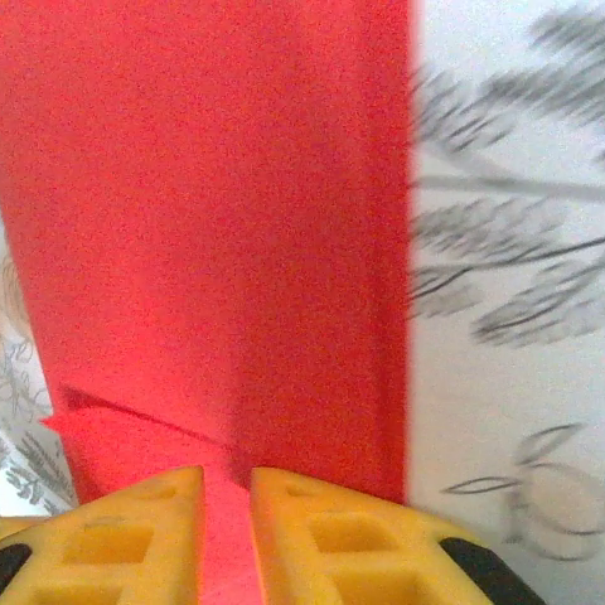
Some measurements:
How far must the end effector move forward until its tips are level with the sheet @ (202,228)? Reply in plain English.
Ignoring sideways offset, the sheet @ (202,228) is ahead of the fingertips along the approach axis by 11 millimetres.
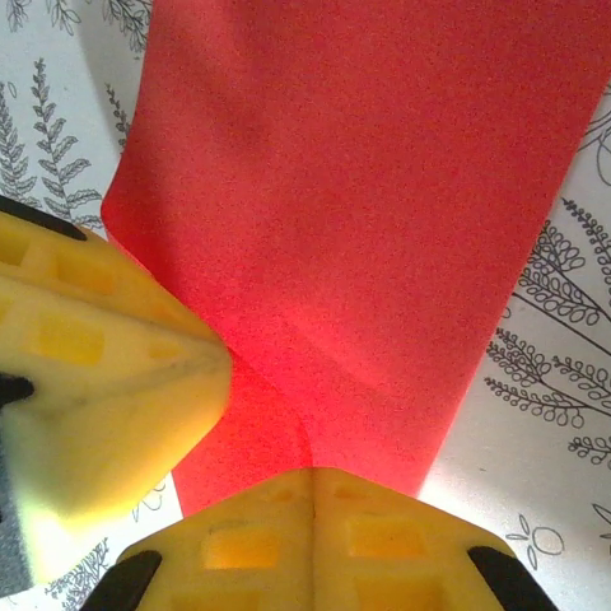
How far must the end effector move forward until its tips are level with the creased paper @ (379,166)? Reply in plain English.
Ignoring sideways offset, the creased paper @ (379,166) is ahead of the fingertips along the approach axis by 31 millimetres.
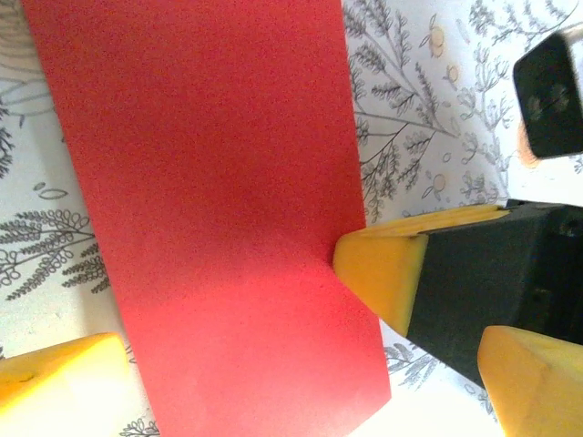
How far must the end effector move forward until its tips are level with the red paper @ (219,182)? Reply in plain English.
Ignoring sideways offset, the red paper @ (219,182) is ahead of the fingertips along the approach axis by 41 millimetres.
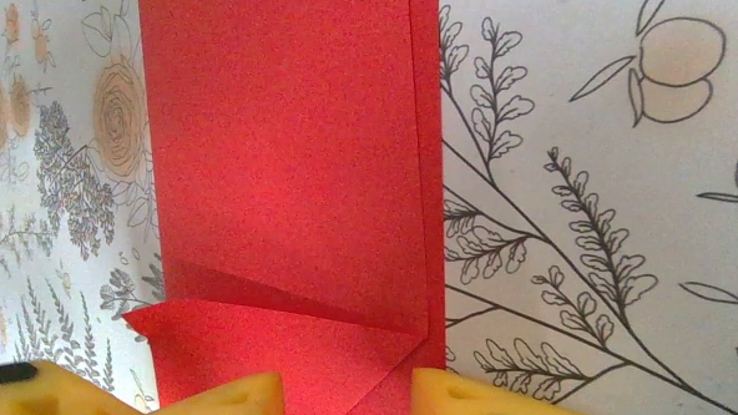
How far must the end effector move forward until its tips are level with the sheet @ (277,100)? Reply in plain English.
Ignoring sideways offset, the sheet @ (277,100) is ahead of the fingertips along the approach axis by 44 millimetres.
